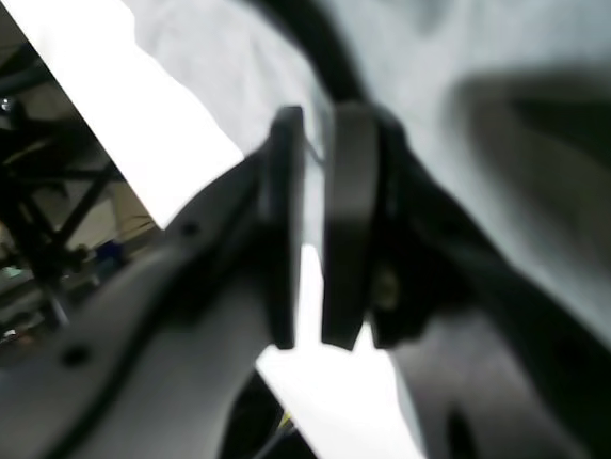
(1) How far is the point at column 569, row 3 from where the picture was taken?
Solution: roughly 9.2 centimetres
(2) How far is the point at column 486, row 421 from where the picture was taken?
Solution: roughly 7.1 centimetres
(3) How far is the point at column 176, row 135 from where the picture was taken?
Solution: roughly 29.7 centimetres
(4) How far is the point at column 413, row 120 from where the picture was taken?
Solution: roughly 13.8 centimetres
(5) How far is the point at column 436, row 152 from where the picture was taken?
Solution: roughly 13.6 centimetres
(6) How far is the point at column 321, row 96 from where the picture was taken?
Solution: roughly 15.6 centimetres
